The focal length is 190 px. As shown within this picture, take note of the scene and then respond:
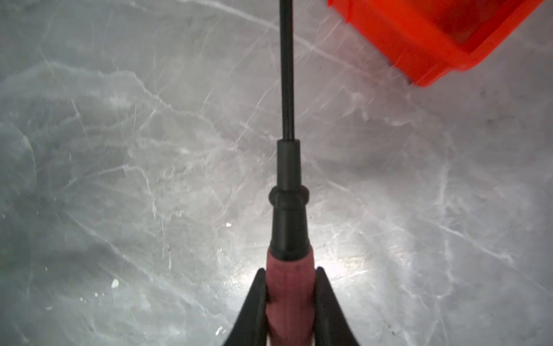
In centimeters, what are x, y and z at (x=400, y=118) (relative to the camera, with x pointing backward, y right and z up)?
(-16.9, 10.4, 4.1)

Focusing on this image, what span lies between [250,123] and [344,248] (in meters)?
0.147

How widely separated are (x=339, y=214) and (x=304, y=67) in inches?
5.28

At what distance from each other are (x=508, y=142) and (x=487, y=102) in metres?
0.034

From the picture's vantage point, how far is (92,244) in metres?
0.251

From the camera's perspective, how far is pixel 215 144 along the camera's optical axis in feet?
0.682

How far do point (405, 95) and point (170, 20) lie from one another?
25.2 centimetres

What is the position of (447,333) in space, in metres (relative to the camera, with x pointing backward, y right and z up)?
(-0.167, 0.144, -0.132)

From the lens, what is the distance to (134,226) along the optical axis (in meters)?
0.235

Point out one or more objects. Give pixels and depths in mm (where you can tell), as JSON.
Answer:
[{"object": "bin", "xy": [434, 36], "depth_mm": 115}, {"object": "screwdriver", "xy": [289, 209]}]

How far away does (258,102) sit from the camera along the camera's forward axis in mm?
196

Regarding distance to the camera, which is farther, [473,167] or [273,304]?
[473,167]

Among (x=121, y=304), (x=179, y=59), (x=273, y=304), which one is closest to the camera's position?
(x=273, y=304)

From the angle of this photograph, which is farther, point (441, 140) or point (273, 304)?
point (441, 140)

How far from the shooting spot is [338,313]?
0.057m

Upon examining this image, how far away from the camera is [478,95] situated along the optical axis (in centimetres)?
15.6

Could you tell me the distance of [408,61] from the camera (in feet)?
0.492

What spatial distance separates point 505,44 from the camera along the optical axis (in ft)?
0.493
